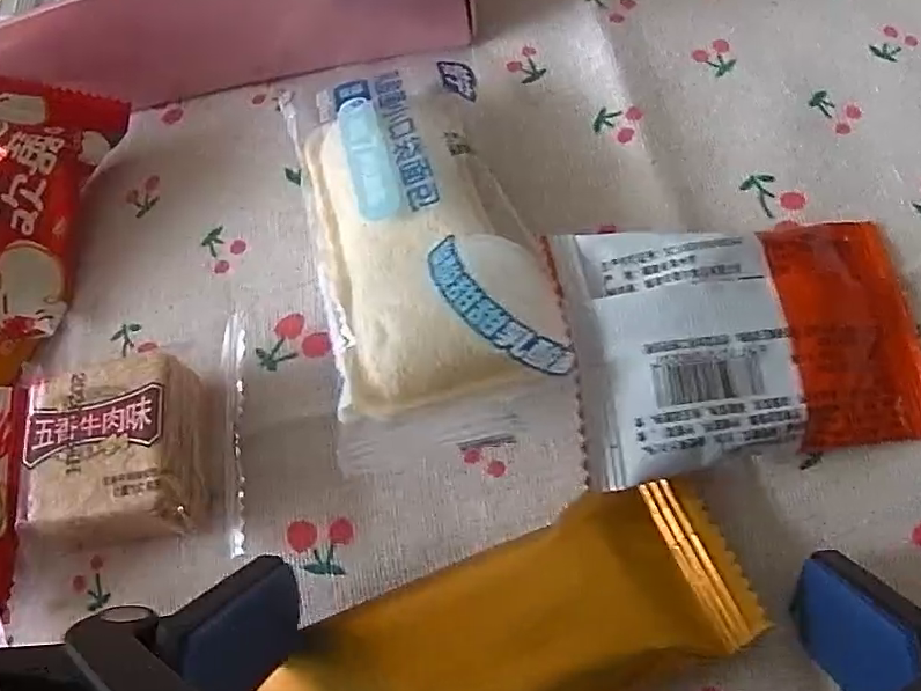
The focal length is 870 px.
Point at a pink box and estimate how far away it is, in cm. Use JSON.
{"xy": [144, 35], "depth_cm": 18.9}
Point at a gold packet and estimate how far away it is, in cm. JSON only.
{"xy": [514, 671], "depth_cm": 14.1}
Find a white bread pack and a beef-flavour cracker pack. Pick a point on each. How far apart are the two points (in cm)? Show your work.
White bread pack: pixel (421, 278), depth: about 15.9 cm
Beef-flavour cracker pack: pixel (120, 451), depth: about 15.4 cm
Gap in the image plane: about 6.9 cm
Depth gap = 15.9 - 15.4 = 0.5 cm
Straight-line distance = sqrt(gap in the image plane^2 + depth gap^2) = sqrt(6.9^2 + 0.5^2) = 6.9 cm
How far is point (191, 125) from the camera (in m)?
0.212
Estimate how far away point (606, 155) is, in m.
0.194
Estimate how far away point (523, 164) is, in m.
0.195
